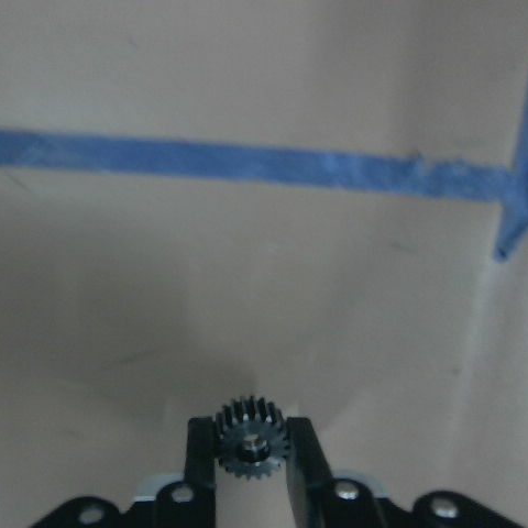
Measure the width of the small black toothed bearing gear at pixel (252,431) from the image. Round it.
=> 2cm.
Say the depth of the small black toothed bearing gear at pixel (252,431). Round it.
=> 14cm.
